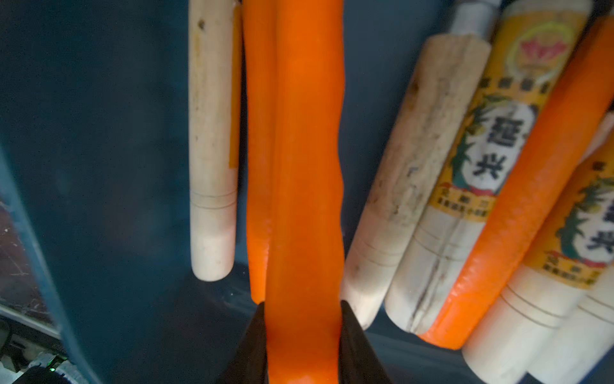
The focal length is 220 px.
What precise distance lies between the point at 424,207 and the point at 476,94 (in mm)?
41

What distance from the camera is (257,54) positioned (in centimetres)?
8.6

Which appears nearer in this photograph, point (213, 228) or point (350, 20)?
point (350, 20)

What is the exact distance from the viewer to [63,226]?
7.1cm

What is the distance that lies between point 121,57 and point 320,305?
0.107 metres

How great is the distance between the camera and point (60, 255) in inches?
2.85

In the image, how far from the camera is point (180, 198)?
0.117 metres

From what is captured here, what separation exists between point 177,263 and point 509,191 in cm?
16.9

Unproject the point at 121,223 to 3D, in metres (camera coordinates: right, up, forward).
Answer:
(-0.076, -0.014, 0.091)

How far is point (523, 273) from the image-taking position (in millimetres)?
96

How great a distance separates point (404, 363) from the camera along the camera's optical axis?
0.438 feet

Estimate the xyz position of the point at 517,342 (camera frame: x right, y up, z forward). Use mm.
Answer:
(101, -67, 100)

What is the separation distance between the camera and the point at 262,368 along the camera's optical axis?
0.074 metres

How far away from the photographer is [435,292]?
3.65 inches

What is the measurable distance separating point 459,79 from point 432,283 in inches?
2.92

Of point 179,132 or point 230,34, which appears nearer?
point 230,34
